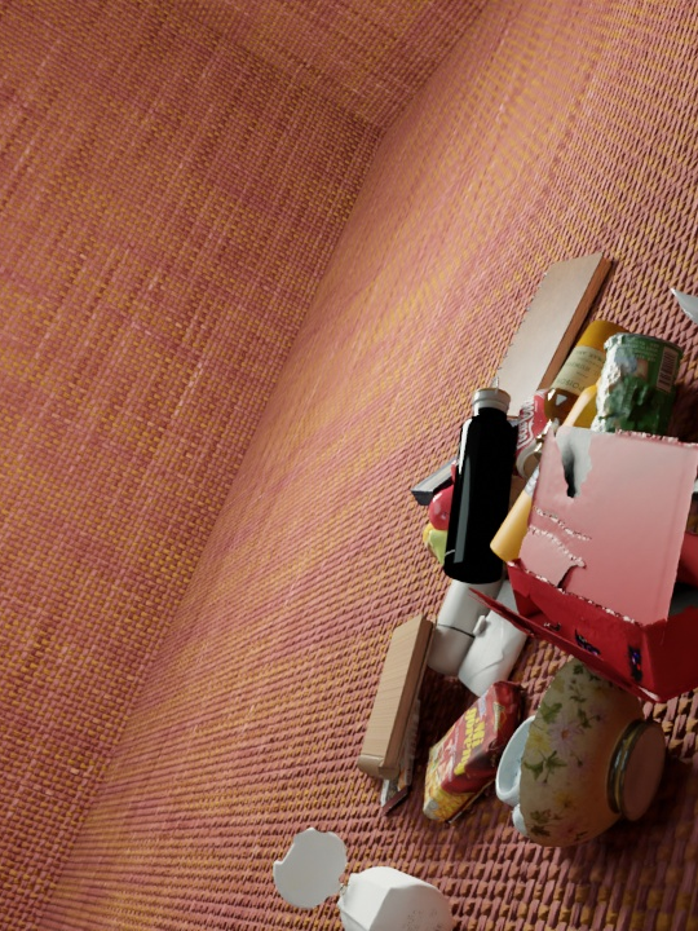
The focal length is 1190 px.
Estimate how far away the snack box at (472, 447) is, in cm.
141.3
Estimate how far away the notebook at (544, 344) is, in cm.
150.5
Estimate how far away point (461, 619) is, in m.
1.253
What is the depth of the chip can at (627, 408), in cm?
104.2
